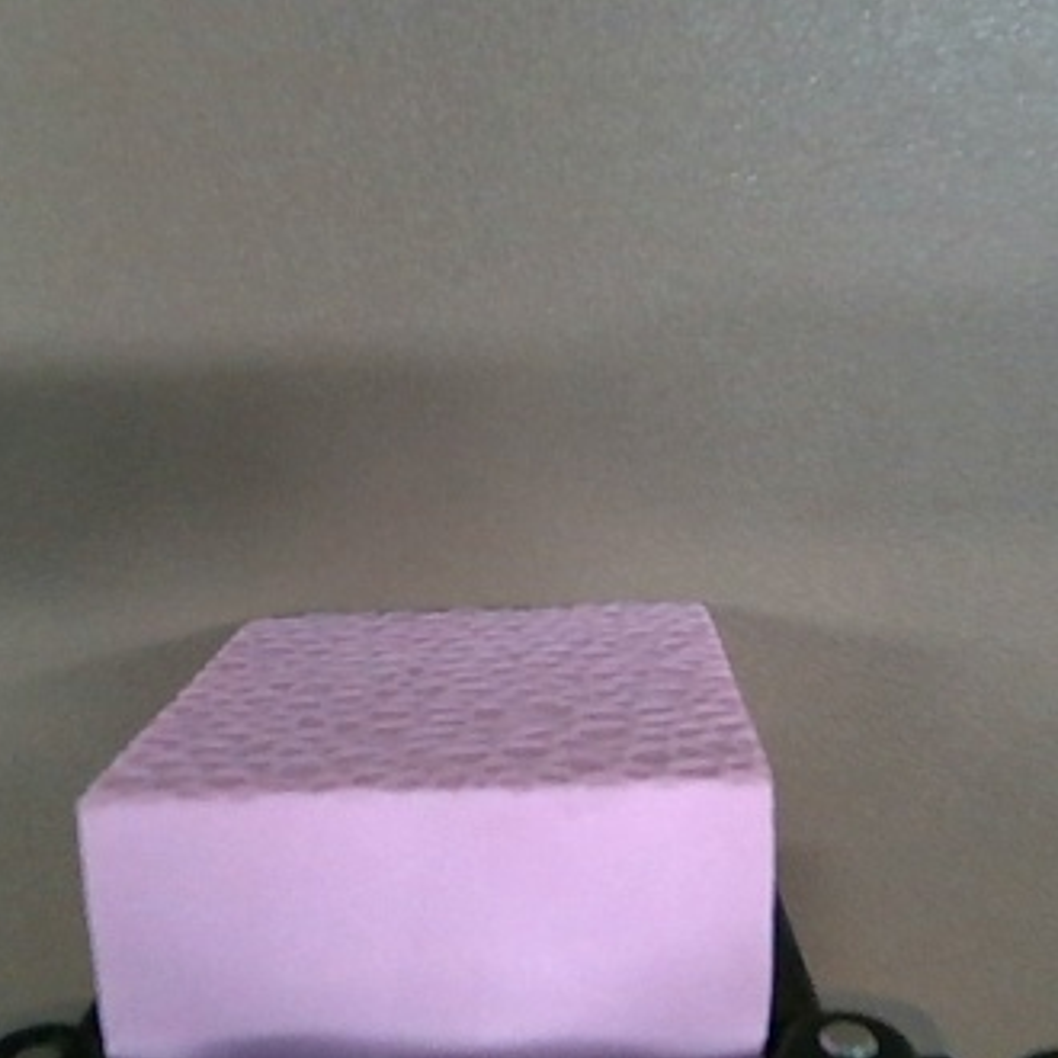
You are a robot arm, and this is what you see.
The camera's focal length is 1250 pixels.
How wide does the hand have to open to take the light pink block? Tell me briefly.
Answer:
About 6 centimetres.
